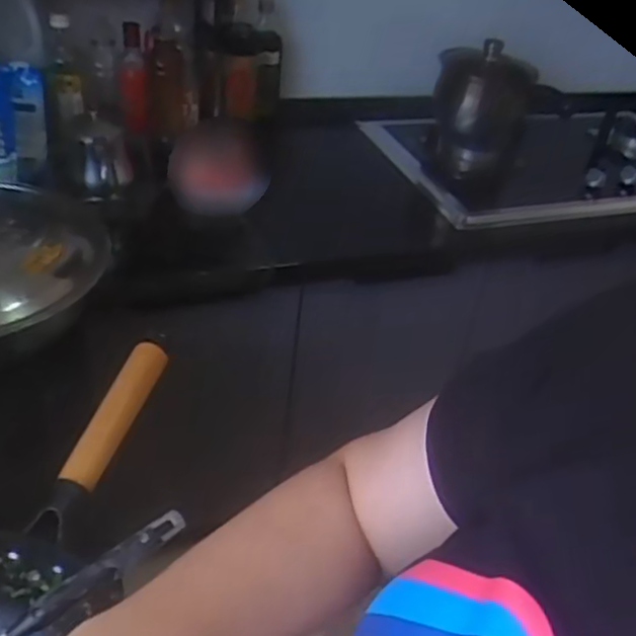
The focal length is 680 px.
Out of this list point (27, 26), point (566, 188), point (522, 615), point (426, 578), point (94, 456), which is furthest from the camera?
point (566, 188)

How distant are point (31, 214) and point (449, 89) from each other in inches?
34.34

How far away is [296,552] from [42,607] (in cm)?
22.3

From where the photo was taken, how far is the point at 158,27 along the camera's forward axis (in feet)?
4.330

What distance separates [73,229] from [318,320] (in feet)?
1.418

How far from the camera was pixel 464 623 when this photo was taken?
24.3cm

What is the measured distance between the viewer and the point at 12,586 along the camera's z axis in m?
0.527

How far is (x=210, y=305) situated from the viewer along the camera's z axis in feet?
3.331

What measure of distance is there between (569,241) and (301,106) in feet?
2.190

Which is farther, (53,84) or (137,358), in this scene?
(53,84)

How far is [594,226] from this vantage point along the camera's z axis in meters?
1.255

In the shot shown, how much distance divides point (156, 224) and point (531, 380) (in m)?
0.715

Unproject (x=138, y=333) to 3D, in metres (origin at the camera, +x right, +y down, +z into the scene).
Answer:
(-0.256, 0.022, 0.967)

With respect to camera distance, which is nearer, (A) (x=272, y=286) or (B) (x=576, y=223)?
(A) (x=272, y=286)

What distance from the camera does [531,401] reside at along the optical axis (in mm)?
1225

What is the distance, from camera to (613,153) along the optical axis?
5.137 feet

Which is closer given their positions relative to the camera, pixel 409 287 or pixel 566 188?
pixel 409 287

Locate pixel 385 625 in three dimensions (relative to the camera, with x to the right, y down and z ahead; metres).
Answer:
(0.027, 0.125, 0.277)

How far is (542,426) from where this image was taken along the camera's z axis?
120.0 cm

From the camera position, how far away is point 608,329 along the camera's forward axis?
4.000 feet

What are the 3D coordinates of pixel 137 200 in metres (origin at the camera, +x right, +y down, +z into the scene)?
(-0.284, -0.185, 1.069)

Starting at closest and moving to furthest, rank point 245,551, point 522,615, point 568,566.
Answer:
point 522,615, point 245,551, point 568,566

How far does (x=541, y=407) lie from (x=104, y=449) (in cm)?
87.2
